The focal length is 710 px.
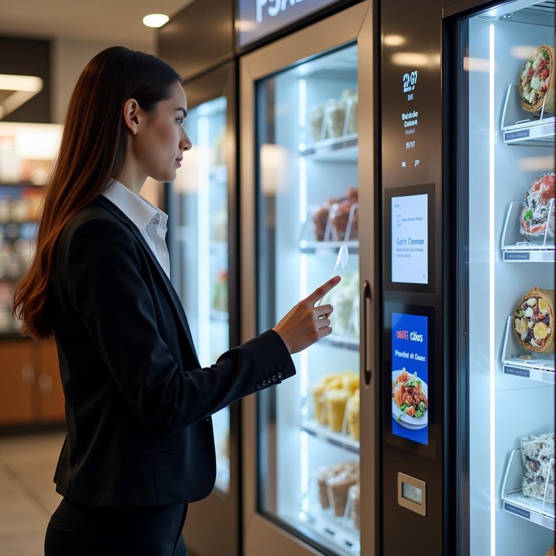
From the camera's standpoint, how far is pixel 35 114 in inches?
249

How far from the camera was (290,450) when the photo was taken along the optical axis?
2876 mm

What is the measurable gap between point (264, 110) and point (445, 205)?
1.19 m

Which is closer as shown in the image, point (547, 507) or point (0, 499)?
point (547, 507)

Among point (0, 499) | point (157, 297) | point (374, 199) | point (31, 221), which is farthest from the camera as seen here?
point (31, 221)

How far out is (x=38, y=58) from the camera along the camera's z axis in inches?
246

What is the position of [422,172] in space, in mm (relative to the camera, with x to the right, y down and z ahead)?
(380, -275, 1853)

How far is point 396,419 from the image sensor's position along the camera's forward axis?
198 cm

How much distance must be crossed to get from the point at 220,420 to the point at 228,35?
6.11 feet

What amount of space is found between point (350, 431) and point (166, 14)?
4.29 m

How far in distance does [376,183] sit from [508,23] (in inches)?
21.4

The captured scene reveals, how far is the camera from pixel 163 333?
1365 mm

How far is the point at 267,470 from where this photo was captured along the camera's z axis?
2.83 m

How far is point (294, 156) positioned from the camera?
282 cm

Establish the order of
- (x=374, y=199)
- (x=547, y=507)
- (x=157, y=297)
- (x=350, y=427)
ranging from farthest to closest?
(x=350, y=427) > (x=374, y=199) > (x=547, y=507) > (x=157, y=297)

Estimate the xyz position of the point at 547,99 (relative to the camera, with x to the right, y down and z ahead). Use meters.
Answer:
(0.66, -0.44, 1.73)

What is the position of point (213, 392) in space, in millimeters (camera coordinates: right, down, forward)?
(-120, 214, 1319)

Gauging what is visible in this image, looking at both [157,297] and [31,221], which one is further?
[31,221]

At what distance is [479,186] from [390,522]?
0.98 metres

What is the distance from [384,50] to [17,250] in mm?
5234

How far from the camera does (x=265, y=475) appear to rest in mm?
2829

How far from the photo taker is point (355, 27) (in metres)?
2.11

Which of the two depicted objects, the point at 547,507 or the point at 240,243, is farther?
the point at 240,243
